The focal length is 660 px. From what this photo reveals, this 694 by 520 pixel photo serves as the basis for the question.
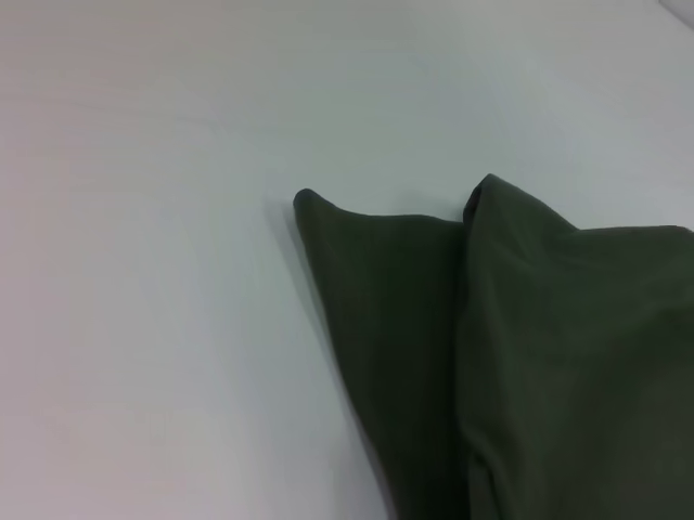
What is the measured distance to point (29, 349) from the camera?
218 mm

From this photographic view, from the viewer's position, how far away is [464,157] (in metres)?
0.429

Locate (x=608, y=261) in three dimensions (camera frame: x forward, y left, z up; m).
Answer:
(0.363, -0.147, 0.002)

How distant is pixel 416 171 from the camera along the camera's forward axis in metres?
0.394

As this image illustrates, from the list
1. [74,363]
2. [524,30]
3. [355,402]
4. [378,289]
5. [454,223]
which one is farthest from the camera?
[524,30]

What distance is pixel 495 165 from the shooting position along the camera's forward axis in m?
0.438

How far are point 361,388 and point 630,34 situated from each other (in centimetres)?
75.8

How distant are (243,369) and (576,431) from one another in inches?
5.72

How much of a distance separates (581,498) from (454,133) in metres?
0.263

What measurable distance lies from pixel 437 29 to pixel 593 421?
403 millimetres

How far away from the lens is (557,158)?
0.482 metres

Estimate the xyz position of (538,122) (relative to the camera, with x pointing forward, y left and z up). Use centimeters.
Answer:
(51.7, -15.4, 11.1)

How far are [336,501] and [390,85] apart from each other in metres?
0.324

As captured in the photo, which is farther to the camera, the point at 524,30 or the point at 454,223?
the point at 524,30

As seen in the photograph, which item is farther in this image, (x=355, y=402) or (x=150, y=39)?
(x=150, y=39)

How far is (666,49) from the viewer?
0.845 meters

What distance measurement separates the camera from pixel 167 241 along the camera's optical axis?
0.905 feet

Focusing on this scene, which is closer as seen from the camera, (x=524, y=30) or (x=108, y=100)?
(x=108, y=100)

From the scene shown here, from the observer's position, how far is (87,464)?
198 mm

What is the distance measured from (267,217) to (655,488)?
20.5 cm

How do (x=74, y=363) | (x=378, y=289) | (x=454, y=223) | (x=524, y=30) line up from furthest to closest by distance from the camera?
(x=524, y=30) > (x=454, y=223) > (x=378, y=289) > (x=74, y=363)

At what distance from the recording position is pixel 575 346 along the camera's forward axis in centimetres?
31.6

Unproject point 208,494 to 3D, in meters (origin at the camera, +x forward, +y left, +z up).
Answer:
(0.205, 0.040, -0.071)
